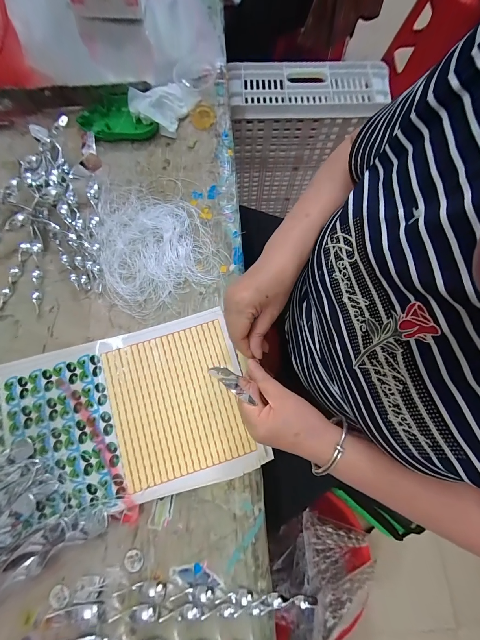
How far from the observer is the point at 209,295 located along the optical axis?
422 millimetres

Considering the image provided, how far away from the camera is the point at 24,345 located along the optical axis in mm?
396

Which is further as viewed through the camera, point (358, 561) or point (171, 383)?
point (358, 561)

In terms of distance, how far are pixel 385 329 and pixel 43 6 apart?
30.90 inches

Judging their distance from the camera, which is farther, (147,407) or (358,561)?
(358,561)

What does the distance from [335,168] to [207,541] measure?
50.3cm

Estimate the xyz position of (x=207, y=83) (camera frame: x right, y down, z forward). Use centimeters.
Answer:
(-6.0, -43.3, 49.0)

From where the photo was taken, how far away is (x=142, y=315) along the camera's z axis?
1.356ft

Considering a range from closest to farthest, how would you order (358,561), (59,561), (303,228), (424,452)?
1. (424,452)
2. (303,228)
3. (59,561)
4. (358,561)

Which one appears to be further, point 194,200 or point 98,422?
point 194,200

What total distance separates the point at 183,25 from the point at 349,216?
62.3 cm

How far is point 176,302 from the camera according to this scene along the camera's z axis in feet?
1.375

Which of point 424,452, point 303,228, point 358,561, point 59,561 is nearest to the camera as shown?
point 424,452

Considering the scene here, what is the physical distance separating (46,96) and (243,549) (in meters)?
0.768

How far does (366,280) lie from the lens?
242 mm

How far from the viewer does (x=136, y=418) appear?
37.2 cm

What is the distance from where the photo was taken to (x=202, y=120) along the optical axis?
0.487 m

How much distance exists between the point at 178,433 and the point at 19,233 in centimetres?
40.9

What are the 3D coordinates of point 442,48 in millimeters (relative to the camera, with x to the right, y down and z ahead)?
(737, -989, 975)

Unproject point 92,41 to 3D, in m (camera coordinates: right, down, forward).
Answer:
(-0.295, -0.559, 0.537)

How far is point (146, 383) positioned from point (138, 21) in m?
0.687

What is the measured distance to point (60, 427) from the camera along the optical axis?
0.364 metres

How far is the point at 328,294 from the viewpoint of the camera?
280 millimetres
